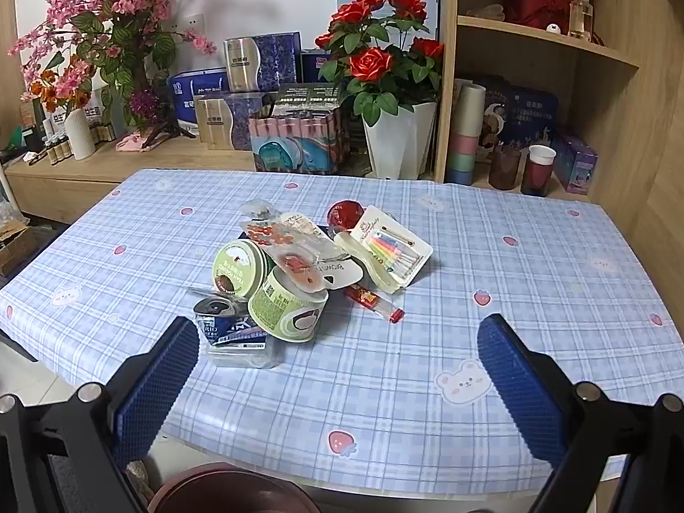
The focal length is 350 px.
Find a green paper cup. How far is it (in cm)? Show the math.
Position in the image: (290, 313)
Opposite edges: (255, 291), (317, 321)
Size in pixels = sqrt((317 - 255)**2 + (321 - 291)**2) = 69 px
Real size ~ 7.6 cm
Distance = focal length * real size / size in pixels = 350 * 7.6 / 69 = 38.6 cm
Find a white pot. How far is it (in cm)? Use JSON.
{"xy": [400, 140], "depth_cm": 71.5}
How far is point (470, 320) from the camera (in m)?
0.418
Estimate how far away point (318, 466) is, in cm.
27.7
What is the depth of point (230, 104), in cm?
90.6
